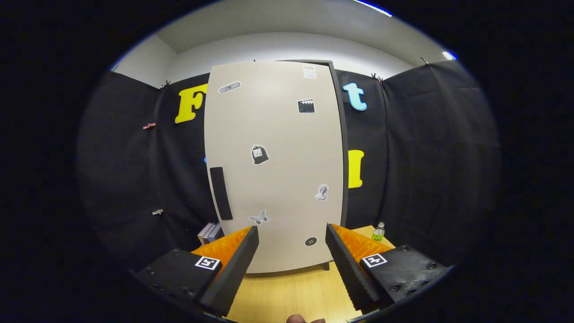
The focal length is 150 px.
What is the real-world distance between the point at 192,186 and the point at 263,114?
2.463ft

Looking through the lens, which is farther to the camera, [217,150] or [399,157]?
[399,157]

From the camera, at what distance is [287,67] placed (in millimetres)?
284

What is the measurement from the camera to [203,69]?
2.190 ft

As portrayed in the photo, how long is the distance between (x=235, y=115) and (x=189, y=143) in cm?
65.4

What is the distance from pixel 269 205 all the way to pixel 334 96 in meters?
0.339

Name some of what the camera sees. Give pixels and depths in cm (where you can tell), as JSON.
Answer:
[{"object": "tall beige shoe cabinet", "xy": [276, 166], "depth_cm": 30.7}, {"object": "dark vertical handle", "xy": [221, 193], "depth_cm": 27.9}, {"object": "light wooden table", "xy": [287, 291]}, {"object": "small green-labelled bottle", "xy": [378, 232], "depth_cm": 50.6}]

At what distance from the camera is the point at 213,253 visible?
0.079 metres

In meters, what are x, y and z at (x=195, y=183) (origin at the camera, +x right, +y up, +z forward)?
(-0.569, -0.110, 0.748)

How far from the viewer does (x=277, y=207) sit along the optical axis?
1.042 ft

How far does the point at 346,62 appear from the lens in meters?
0.794

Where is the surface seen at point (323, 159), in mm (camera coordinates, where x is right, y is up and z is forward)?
(76, 19, 328)

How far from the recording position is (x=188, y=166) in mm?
732

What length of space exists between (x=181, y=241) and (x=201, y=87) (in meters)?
1.196

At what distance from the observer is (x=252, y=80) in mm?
270

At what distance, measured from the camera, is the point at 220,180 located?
276mm

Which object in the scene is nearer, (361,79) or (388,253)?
(388,253)

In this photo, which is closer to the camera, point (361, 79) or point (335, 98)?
point (335, 98)
